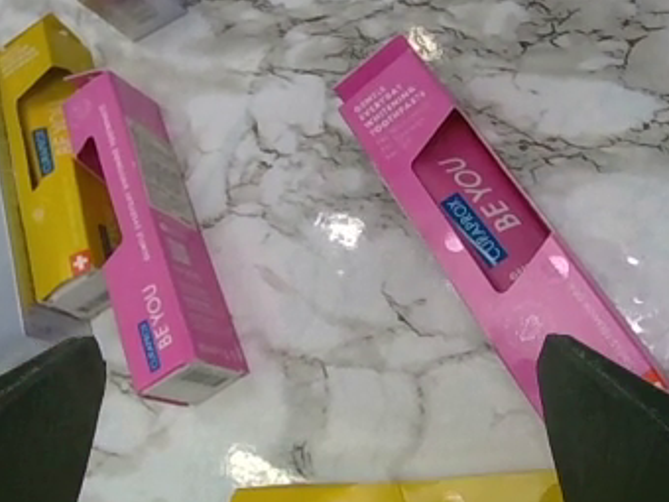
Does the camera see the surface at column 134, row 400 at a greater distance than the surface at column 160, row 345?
yes

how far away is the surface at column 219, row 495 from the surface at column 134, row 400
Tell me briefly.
~6.4 centimeters

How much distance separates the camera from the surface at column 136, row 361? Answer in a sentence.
The surface at column 136, row 361 sits about 31.1 centimeters away.

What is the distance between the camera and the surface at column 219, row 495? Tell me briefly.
About 31.9 centimeters.

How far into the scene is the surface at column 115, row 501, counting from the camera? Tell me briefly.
About 34.4 centimeters from the camera.

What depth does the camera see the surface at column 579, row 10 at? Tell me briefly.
30.1 centimeters or so.

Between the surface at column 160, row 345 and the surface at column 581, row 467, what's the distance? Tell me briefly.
About 21.4 centimeters.

